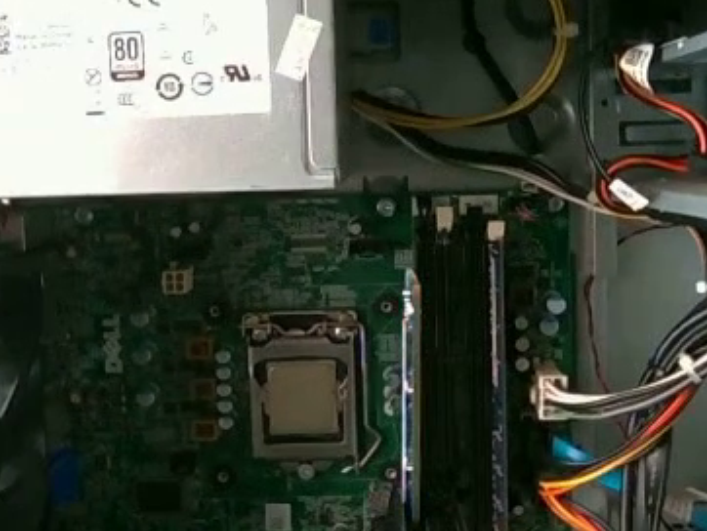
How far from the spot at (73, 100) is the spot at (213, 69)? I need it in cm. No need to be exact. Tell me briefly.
The spot at (213, 69) and the spot at (73, 100) are 4 centimetres apart.
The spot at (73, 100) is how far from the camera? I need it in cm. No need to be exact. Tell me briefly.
From the viewpoint of this photo, the spot at (73, 100) is 19 centimetres away.
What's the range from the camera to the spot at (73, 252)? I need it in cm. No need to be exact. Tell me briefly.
From the lens, the spot at (73, 252) is about 33 centimetres away.
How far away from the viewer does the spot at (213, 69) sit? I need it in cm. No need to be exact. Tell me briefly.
The range from the camera to the spot at (213, 69) is 19 centimetres.
